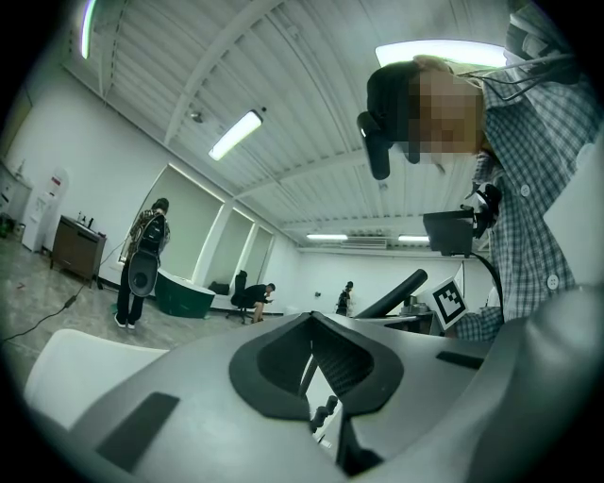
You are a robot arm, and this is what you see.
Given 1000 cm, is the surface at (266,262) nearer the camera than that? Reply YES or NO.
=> YES
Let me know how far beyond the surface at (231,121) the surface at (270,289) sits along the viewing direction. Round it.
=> I'd say 178 cm.
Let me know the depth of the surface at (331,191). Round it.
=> The depth is 289 cm.
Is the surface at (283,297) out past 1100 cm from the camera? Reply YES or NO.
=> NO
